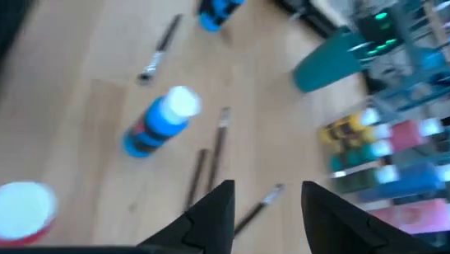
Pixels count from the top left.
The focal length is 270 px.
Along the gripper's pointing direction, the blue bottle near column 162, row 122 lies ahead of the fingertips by 11.8 centimeters.
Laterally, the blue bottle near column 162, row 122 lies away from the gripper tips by 8.0 centimeters left.
